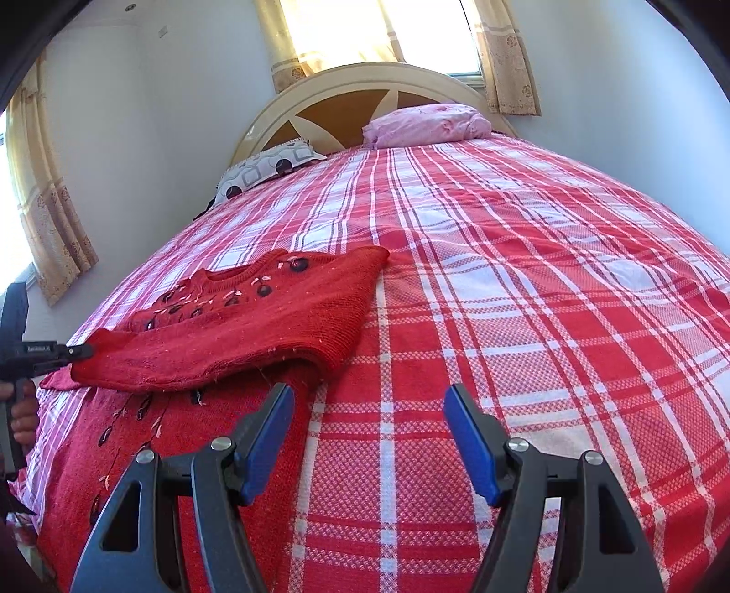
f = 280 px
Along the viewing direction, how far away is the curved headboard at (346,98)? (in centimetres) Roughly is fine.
126 cm.
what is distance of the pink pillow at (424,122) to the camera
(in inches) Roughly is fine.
39 in.
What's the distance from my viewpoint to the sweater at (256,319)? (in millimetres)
210 mm.
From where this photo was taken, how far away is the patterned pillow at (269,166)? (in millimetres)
1159 mm.
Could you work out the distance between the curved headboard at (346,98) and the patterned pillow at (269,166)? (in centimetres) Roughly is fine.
64 cm.
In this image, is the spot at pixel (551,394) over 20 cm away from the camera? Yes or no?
No.
